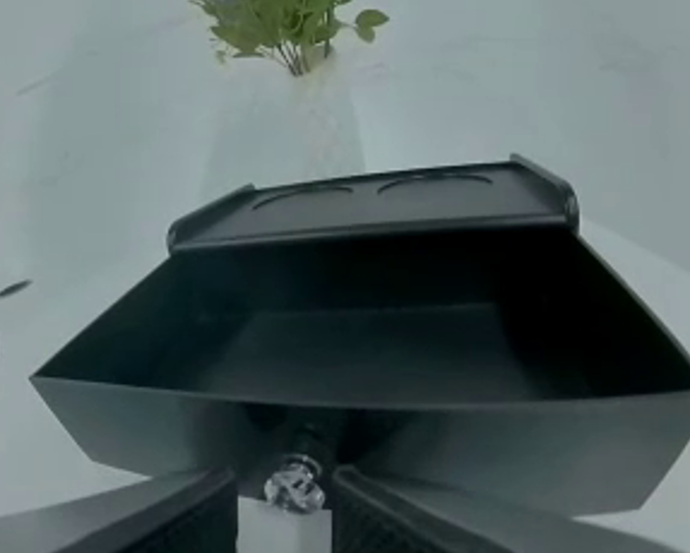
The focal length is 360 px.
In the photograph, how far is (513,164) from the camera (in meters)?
0.248

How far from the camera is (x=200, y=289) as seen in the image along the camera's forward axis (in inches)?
8.16

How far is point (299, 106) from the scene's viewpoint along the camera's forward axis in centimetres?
30.6

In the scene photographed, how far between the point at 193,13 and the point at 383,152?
30.5 cm

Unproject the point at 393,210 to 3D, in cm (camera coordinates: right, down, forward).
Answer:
(2.6, -3.6, 19.8)

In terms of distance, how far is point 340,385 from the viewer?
0.161 meters

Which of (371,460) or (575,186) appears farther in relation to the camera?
(575,186)

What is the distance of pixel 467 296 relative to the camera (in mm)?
192

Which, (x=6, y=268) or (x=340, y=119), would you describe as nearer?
(x=340, y=119)

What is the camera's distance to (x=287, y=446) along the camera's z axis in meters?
0.105

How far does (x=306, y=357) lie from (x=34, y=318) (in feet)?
1.234

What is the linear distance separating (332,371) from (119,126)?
0.473 meters

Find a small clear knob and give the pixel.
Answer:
(294, 486)

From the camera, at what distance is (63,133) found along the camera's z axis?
1.369ft

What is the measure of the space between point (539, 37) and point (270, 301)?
49.7 cm

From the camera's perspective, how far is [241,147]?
45.3cm

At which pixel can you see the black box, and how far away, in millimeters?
[373,200], 221 millimeters

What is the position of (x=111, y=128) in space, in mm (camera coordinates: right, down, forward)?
(-317, -214, 425)
